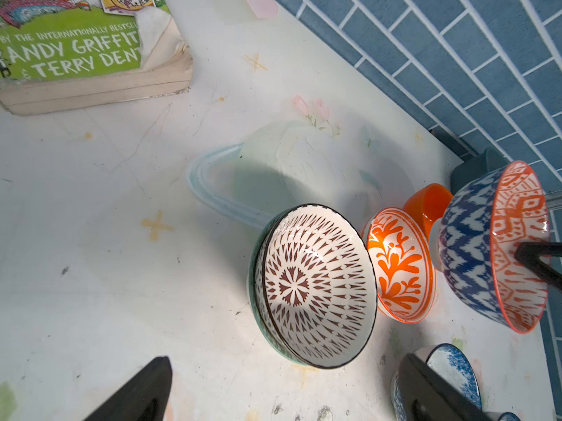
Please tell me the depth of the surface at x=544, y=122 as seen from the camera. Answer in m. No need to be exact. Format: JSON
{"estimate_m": 0.45}

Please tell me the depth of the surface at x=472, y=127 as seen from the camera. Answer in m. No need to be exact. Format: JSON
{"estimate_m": 0.49}

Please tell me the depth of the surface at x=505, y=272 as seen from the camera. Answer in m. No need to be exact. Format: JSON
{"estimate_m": 0.21}

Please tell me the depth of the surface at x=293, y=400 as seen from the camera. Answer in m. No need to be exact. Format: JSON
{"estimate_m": 0.21}

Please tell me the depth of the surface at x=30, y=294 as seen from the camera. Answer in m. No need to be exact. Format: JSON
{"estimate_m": 0.15}

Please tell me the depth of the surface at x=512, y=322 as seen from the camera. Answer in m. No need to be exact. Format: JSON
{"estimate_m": 0.17}

